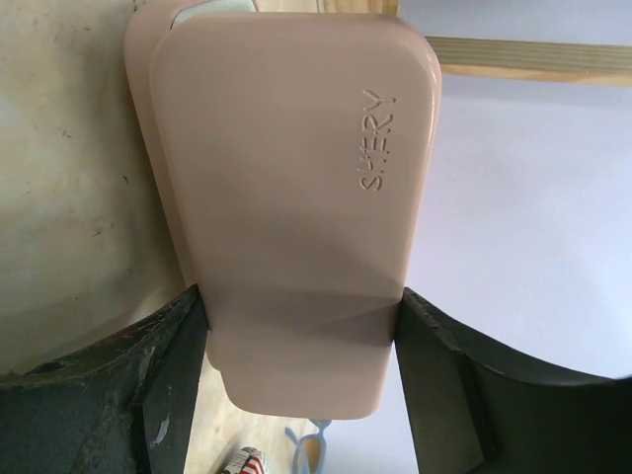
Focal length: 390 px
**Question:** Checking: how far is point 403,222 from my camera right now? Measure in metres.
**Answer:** 0.101

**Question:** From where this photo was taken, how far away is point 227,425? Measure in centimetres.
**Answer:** 26.7

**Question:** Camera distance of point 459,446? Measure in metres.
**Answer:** 0.088

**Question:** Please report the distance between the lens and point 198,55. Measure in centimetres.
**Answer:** 8.1

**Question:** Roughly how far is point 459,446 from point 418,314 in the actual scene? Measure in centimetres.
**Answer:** 3.8

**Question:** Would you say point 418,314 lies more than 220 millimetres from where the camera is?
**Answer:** No.

